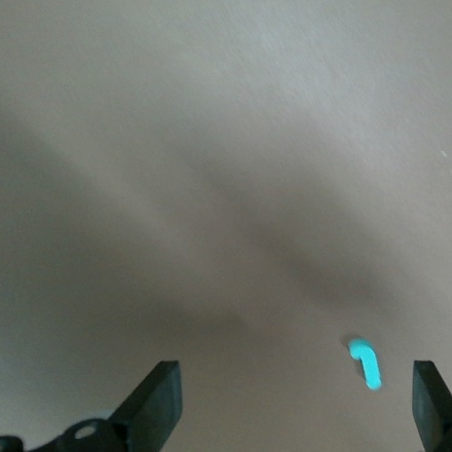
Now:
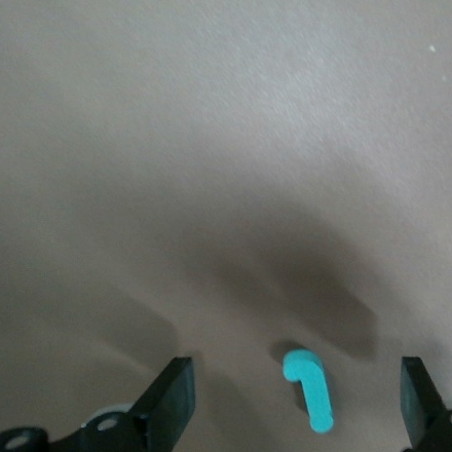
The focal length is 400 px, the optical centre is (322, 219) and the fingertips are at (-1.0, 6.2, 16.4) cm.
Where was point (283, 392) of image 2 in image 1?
[349, 365]
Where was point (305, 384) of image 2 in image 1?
[364, 361]
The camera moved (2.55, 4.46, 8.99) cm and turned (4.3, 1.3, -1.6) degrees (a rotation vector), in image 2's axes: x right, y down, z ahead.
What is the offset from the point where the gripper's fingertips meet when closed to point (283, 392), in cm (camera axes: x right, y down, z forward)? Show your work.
Same point in image 1: (349, 365)
Lens distortion: small
With the camera's turn undone = (349, 365) rotated by (-4.3, -1.3, 1.6) degrees = (336, 400)
Parallax in x = 336 - 283 = 53 px
Pixels from centre = 336 - 322 = 14 px
Depth = (focal length × move right - pixels from centre × move ahead) / parallax = (400 × 2.55 - 14 × 8.99) / 53 = (1020 - 125.86) / 53 = 894.14 / 53 = 16.9 cm
Right of the camera = (x - centre x) × depth / focal length = (283 - 322) × 16.9 / 400 = -1.6 cm
Down from the camera = (y - centre y) × depth / focal length = (392 - 219) × 16.9 / 400 = 7.3 cm
Offset = (right, down, depth) - fingertips = (-1.6, 7.3, 16.9) - (-1.0, 6.2, 16.4) = (-0.6, 1.1, 0.5) cm
Between the fingers? maybe
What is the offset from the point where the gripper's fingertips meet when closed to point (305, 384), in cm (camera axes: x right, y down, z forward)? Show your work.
Same point in image 1: (364, 361)
Lens distortion: small
With the camera's turn undone = (364, 361) rotated by (-4.3, -1.3, 1.6) degrees = (351, 396)
Parallax in x = 351 - 305 = 46 px
Pixels from centre = 351 - 322 = 29 px
Depth = (focal length × move right - pixels from centre × move ahead) / parallax = (400 × 2.55 - 29 × 8.99) / 46 = (1020 - 260.71) / 46 = 759.29 / 46 = 16.5 cm
Right of the camera = (x - centre x) × depth / focal length = (305 - 322) × 16.5 / 400 = -0.7 cm
Down from the camera = (y - centre y) × depth / focal length = (384 - 219) × 16.5 / 400 = 6.8 cm
Offset = (right, down, depth) - fingertips = (-0.7, 6.8, 16.5) - (-1.0, 6.2, 16.4) = (0.3, 0.6, 0.1) cm
Between the fingers? yes
